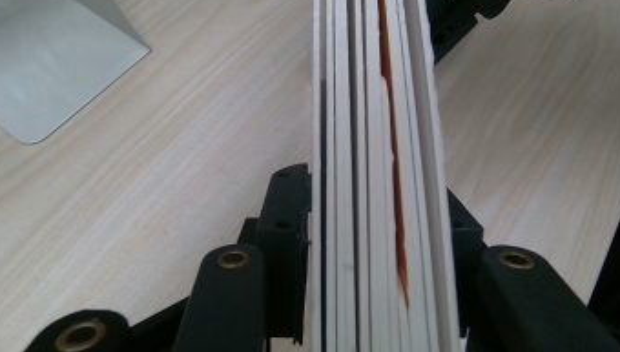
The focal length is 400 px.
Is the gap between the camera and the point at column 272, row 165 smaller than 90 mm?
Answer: No
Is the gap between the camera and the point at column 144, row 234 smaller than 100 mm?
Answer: No
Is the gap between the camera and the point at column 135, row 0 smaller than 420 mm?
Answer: Yes
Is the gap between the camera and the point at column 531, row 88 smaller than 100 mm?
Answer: No
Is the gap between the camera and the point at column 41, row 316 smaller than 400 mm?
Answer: Yes
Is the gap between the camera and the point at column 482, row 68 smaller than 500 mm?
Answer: Yes
